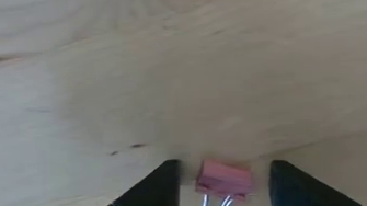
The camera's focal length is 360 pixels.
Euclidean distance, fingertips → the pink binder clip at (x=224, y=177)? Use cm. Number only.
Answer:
0.7
